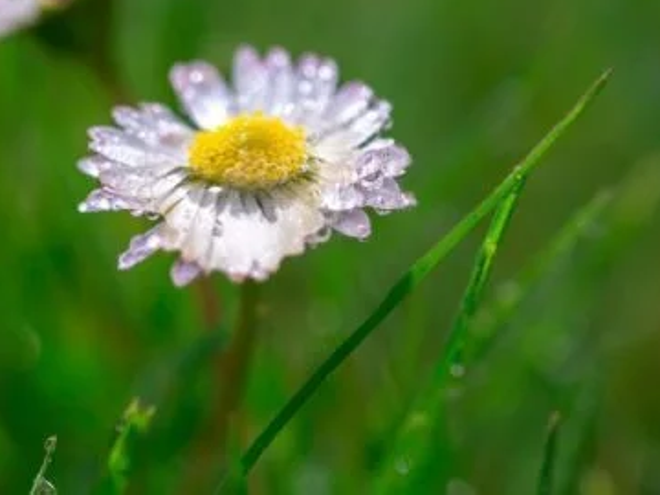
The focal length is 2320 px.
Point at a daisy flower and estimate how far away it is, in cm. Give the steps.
Pixel: (248, 165)
Opposite edges: (79, 206), (402, 147)
Size in the image = √((402 - 79)² + (206 - 147)²) = 328 px
Actual size ≈ 2.1 cm
Depth = focal length · actual size / size in the image = 2320 · 2.1 / 328 = 14.9 cm
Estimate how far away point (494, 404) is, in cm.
17.9
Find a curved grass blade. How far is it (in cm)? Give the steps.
Pixel: (417, 277)
Opposite edges: (241, 468), (607, 72)
Size in the image = √((607 - 241)² + (468 - 72)²) = 539 px
Actual size ≈ 3.3 cm
Depth = focal length · actual size / size in the image = 2320 · 3.3 / 539 = 14.2 cm
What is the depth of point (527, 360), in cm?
18.0
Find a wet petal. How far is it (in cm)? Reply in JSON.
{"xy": [202, 92], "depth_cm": 16.2}
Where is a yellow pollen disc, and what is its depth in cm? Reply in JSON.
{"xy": [248, 153], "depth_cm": 14.9}
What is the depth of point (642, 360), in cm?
20.4
